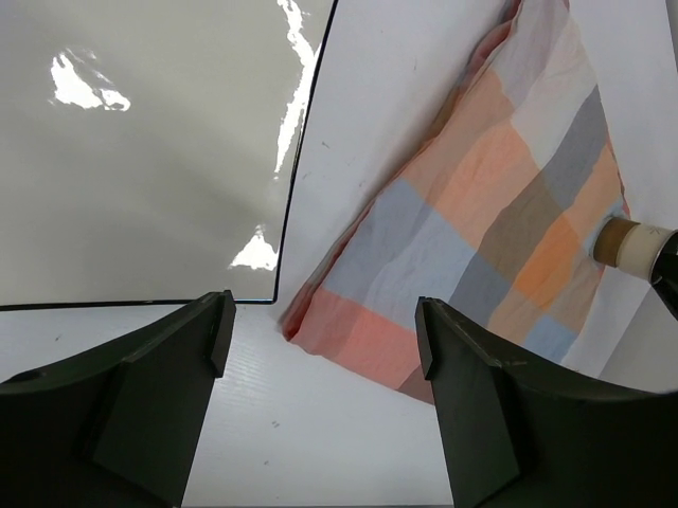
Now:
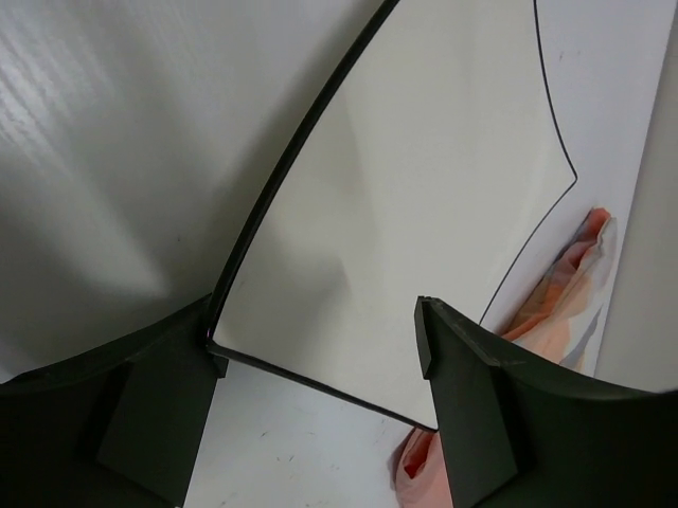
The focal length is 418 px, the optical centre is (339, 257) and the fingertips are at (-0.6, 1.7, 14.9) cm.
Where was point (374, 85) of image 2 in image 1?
out of view
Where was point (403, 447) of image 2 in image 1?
[286, 313]
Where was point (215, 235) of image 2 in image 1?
out of view
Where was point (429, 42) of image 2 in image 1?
out of view
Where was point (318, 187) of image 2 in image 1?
out of view
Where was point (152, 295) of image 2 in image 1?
out of view
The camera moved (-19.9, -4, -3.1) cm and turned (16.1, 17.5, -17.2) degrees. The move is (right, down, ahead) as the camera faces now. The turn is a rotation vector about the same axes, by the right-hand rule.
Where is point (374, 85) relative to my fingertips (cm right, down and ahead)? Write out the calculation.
In image 1: out of view, so can't triangulate
Depth by eye ~ 16.8 cm
Right of the camera = (x - centre x) * depth / focal length = (374 - 339) * 16.8 / 418 = 1.4 cm
Down from the camera = (y - centre y) * depth / focal length = (85 - 257) * 16.8 / 418 = -6.9 cm
Offset = (right, down, depth) - fingertips = (1.4, -6.9, 16.8) - (-0.6, 1.7, 14.9) = (2.0, -8.6, 1.9) cm
Between the fingers? no
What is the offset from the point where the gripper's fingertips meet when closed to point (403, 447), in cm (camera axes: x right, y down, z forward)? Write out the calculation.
In image 1: (286, 313)
Lens distortion: small
Corrected for the turn = (286, 313) rotated by (-16.1, -17.5, 17.2) degrees = (100, 409)
Parallax in x = 100 - 403 = -303 px
Pixels from centre = 100 - 339 = -239 px
Depth = (focal length * move right - pixels from centre * move ahead) / parallax = (418 * (-19.9) - (-239) * (-3.1)) / (-303) = (-8318.2 - 740.9) / (-303) = -9059.1 / (-303) = 29.9 cm
Right of the camera = (x - centre x) * depth / focal length = (403 - 339) * 29.9 / 418 = 4.6 cm
Down from the camera = (y - centre y) * depth / focal length = (447 - 257) * 29.9 / 418 = 13.6 cm
Offset = (right, down, depth) - fingertips = (4.6, 13.6, 29.9) - (-0.6, 1.7, 14.9) = (5.2, 11.9, 15.0) cm
Between the fingers? no
